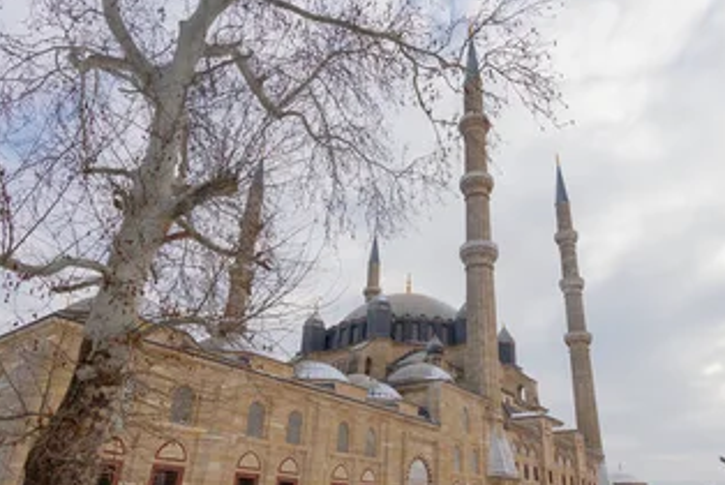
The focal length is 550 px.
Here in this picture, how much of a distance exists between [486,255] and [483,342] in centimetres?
534

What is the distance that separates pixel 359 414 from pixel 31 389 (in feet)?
41.8

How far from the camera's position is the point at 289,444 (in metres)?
21.4

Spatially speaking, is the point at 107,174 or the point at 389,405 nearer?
the point at 107,174

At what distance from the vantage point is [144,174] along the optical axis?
6.26 meters

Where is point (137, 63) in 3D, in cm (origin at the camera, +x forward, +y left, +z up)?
(702, 252, 200)

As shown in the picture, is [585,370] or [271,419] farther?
[585,370]

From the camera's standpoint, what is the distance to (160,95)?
22.0ft

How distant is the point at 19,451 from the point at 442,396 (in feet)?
63.3

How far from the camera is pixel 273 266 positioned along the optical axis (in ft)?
21.5

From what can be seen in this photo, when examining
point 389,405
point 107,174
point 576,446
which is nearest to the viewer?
point 107,174

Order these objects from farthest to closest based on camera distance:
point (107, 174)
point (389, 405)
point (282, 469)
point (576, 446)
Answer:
point (576, 446), point (389, 405), point (282, 469), point (107, 174)

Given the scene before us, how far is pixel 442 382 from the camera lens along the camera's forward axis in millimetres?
29575

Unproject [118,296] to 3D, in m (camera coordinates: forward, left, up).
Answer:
(5.82, 2.36, -0.58)

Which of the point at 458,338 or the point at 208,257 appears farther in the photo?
the point at 458,338

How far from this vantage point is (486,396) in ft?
105

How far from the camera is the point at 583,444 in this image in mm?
40181

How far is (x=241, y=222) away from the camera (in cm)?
729

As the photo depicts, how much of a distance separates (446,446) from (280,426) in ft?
36.4

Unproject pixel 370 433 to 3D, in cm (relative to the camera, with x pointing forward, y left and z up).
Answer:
(2482, -48, -886)

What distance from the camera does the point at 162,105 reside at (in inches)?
260

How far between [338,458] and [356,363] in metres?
15.4

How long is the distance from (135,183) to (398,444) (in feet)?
73.6
